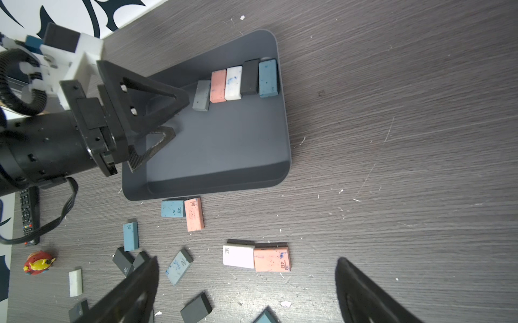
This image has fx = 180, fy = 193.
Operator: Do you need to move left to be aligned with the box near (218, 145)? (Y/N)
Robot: Y
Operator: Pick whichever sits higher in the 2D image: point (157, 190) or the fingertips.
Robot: point (157, 190)
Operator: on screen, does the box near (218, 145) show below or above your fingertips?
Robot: above
